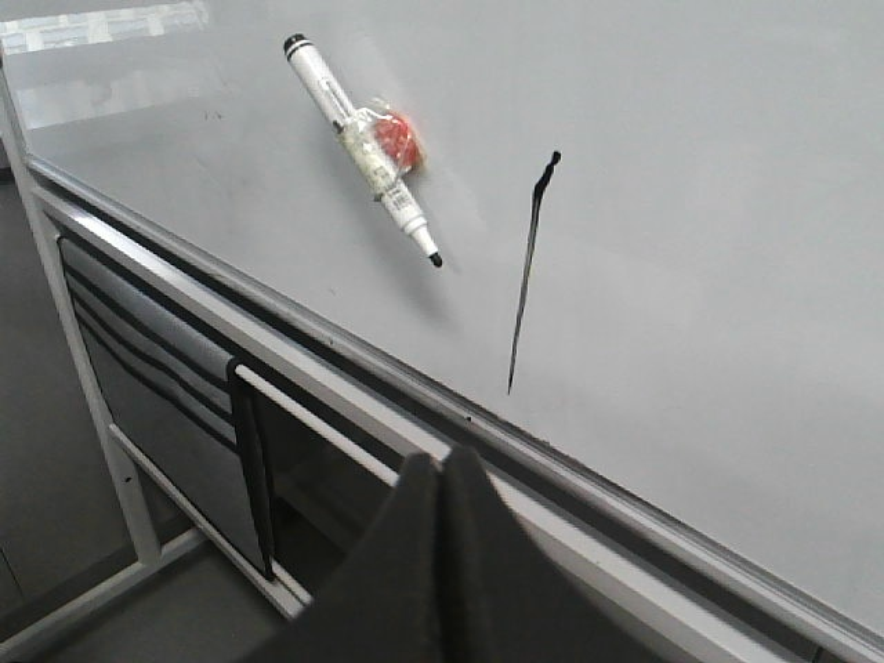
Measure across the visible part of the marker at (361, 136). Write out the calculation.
Real size ≈ 13.4 cm
Endpoints: (297, 34), (441, 263)
Size in the image = √((441 - 297)² + (263 - 34)²) = 271 px
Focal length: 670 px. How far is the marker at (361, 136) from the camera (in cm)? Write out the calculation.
Depth = focal length × real size / size in the image = 670 × 13.4 / 271 = 33.1 cm
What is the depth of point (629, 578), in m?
0.34
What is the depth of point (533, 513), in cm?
37.7
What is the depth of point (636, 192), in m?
0.26
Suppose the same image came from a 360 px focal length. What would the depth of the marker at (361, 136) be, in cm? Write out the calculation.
Depth = focal length × real size / size in the image = 360 × 13.4 / 271 = 17.8 cm
